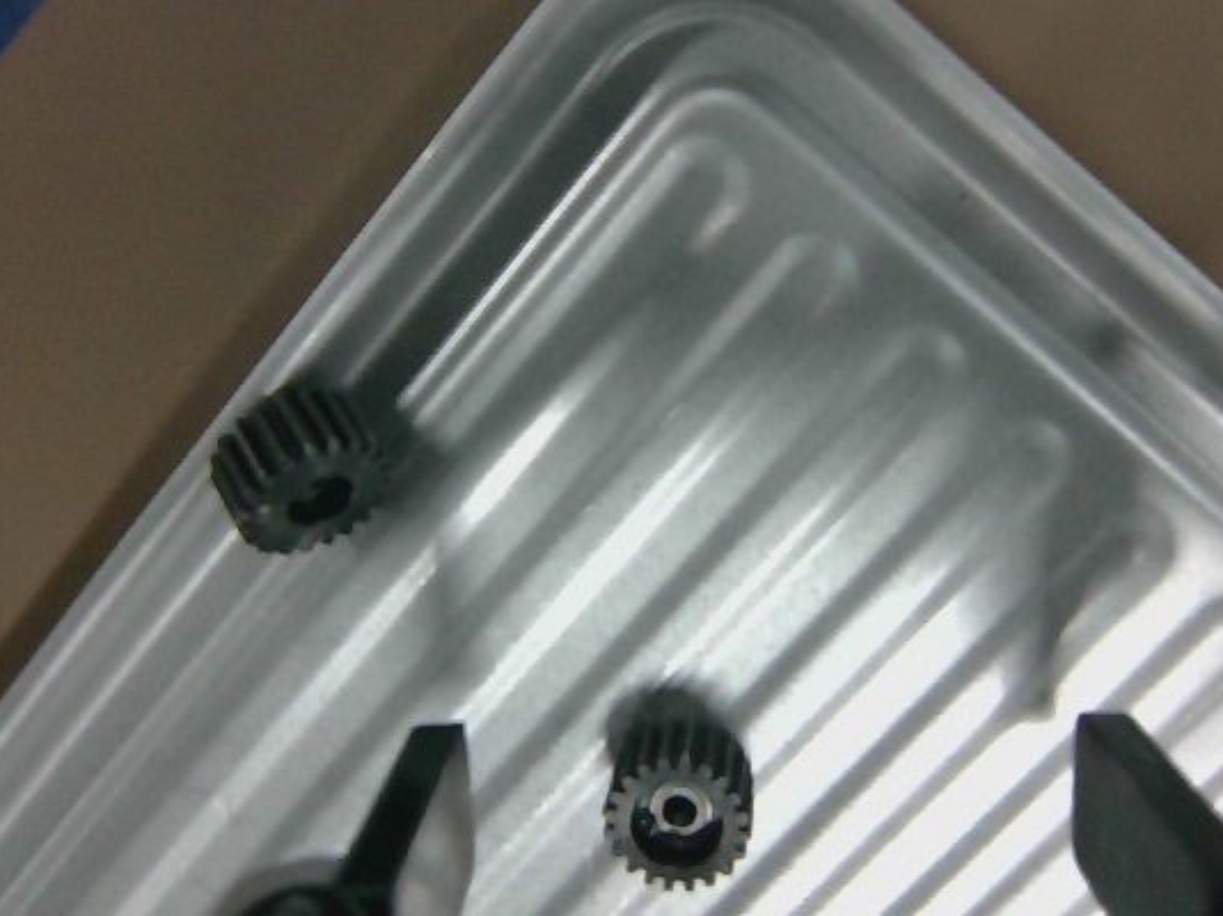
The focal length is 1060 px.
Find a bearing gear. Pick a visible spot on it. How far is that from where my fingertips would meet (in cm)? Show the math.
Where the fingertips would meet: at (767, 757), depth ≈ 16.0 cm
Bearing gear: at (298, 479), depth ≈ 13.7 cm
Forward = object depth - fingertip depth = 13.7 - 16.0 = -2.3 cm
Right of the fingertips ≈ -6.2 cm
Down from the fingertips ≈ -4.5 cm
Straight-line distance = √(forward² + right² + down²) = √((-2.3)² + (-6.2)² + (-4.5)²) = 8.0 cm
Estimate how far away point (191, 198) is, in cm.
15.1
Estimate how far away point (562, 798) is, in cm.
16.2
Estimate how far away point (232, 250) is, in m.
0.152
